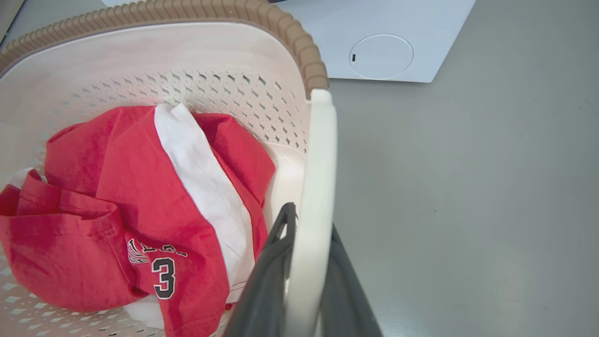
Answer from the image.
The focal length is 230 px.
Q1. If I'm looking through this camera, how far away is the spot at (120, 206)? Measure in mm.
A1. 178

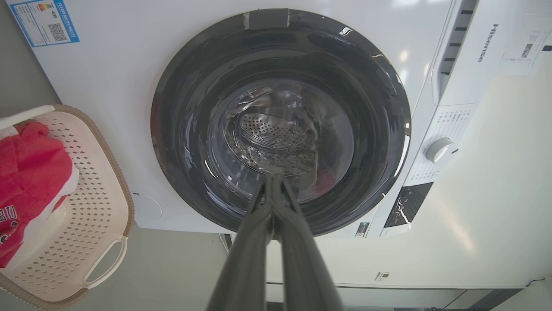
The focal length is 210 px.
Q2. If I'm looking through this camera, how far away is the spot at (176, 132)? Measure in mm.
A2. 394

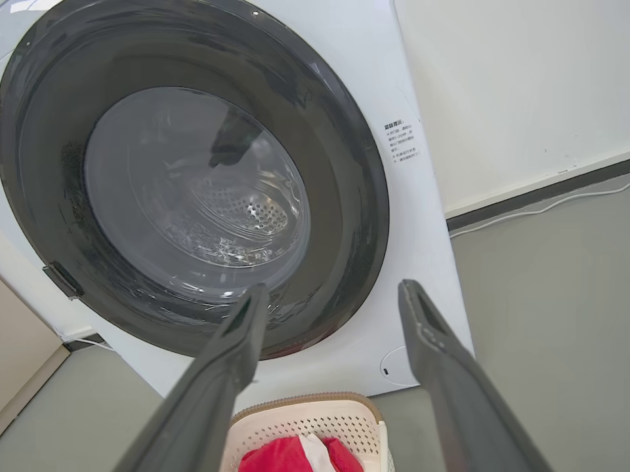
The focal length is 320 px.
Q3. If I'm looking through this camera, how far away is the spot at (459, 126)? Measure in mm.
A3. 771

